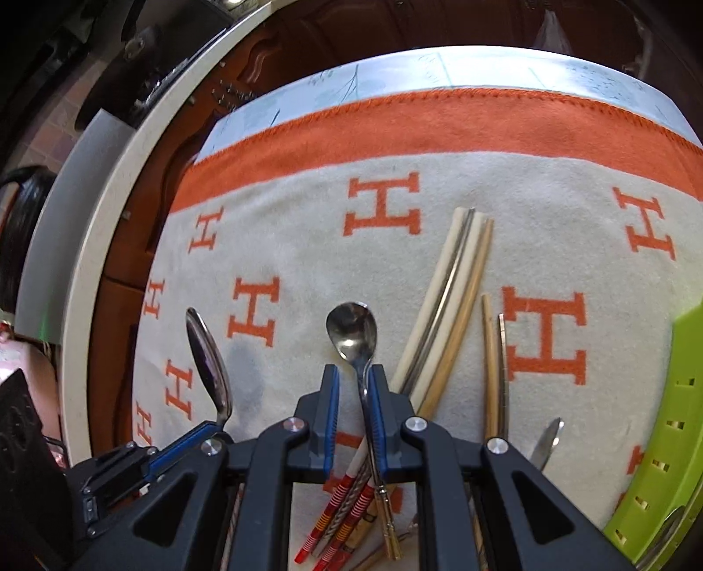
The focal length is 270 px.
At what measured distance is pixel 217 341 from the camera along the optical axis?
0.596 feet

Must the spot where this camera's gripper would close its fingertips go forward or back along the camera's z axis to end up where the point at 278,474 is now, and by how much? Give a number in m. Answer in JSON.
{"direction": "back", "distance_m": 0.072}

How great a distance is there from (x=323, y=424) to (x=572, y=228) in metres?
0.150

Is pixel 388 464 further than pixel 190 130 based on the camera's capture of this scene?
No

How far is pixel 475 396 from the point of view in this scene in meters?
0.109

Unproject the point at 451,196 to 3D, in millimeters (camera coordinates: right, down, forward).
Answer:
(55, -59, 135)

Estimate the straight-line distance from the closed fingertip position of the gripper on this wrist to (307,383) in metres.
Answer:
0.031

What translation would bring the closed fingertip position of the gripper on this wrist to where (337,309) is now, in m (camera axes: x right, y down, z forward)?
(-0.009, -0.033, 0.011)

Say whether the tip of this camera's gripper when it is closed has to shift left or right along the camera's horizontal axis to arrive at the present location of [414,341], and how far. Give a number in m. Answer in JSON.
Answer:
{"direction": "right", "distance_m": 0.028}

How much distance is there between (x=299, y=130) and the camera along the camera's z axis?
0.203 meters

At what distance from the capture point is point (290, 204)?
18.2 centimetres

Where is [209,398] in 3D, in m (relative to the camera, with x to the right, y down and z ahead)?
(-0.108, 0.073, 0.174)

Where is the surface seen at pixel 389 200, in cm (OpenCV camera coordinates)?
(2.2, -6.0, 14.9)

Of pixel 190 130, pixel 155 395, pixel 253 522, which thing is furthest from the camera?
pixel 190 130

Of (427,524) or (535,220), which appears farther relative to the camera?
(535,220)

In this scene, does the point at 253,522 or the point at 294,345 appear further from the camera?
the point at 294,345

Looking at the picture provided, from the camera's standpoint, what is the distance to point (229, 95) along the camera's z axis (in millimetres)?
376

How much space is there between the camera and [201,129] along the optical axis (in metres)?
0.347

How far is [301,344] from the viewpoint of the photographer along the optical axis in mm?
151

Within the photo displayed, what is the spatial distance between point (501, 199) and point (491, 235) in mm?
24

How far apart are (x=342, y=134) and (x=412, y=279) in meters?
0.134

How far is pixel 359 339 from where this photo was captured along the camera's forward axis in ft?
0.438

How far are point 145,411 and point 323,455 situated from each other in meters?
0.276

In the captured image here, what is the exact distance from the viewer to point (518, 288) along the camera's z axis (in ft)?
0.365

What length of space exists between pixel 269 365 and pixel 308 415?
0.254 feet

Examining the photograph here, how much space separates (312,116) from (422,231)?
166mm

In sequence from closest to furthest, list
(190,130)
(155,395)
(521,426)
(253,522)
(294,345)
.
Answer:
1. (253,522)
2. (521,426)
3. (294,345)
4. (155,395)
5. (190,130)
